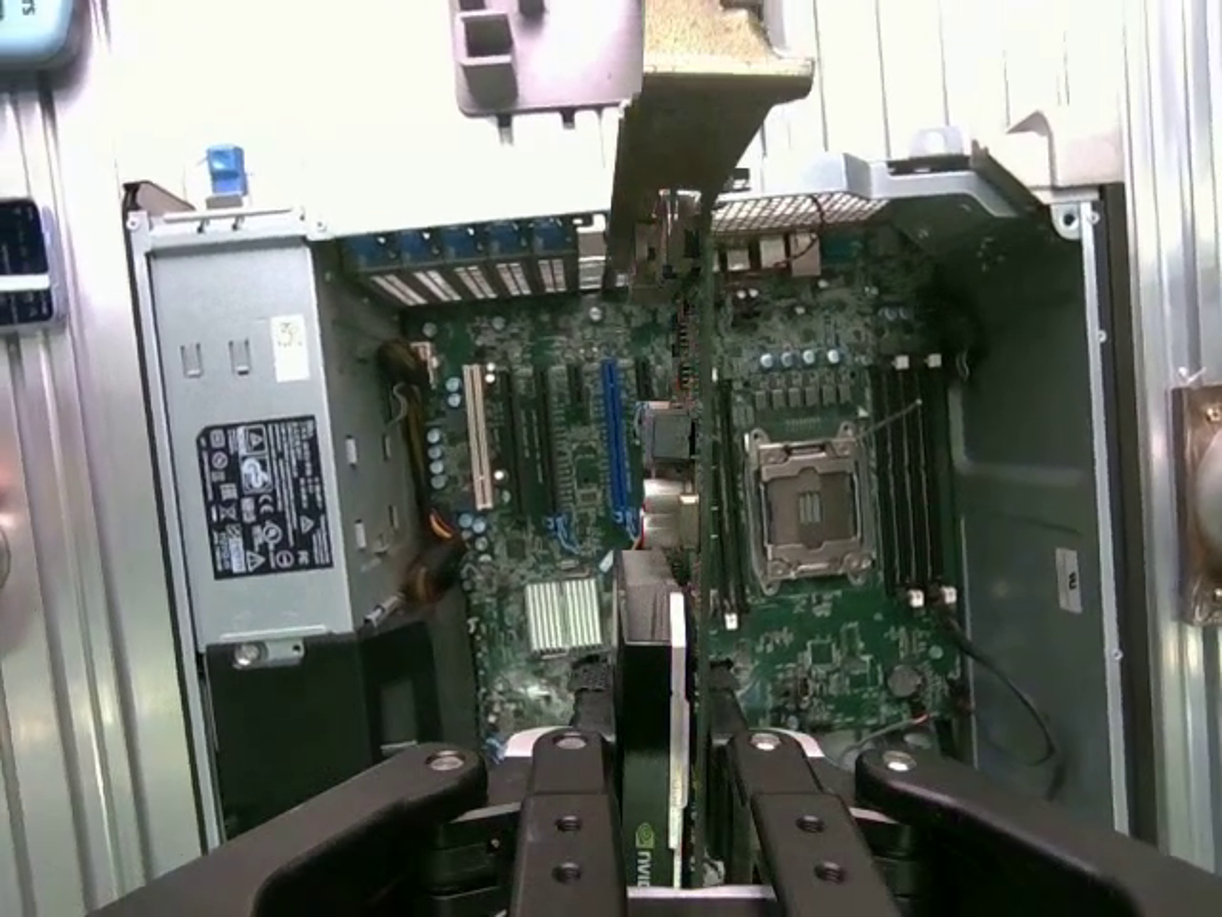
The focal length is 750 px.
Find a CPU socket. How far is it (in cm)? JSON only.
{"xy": [808, 488], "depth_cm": 46.0}
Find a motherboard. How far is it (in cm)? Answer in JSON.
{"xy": [829, 405], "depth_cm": 46.0}
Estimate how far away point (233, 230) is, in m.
0.302
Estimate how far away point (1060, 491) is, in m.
0.358
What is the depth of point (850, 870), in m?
0.075
